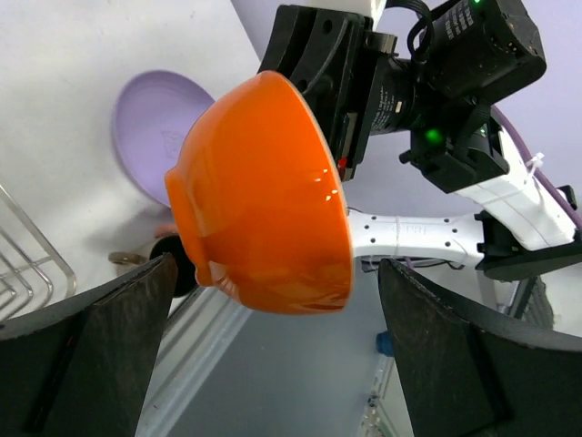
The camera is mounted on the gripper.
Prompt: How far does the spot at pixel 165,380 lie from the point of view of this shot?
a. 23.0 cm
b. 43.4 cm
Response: b.

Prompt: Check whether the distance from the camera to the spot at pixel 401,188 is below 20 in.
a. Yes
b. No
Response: b.

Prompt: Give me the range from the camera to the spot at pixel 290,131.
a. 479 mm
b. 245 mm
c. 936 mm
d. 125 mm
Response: d.

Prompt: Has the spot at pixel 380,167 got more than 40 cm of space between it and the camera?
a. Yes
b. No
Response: a.

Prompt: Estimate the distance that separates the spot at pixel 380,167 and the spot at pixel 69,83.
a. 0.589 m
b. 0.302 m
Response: a.

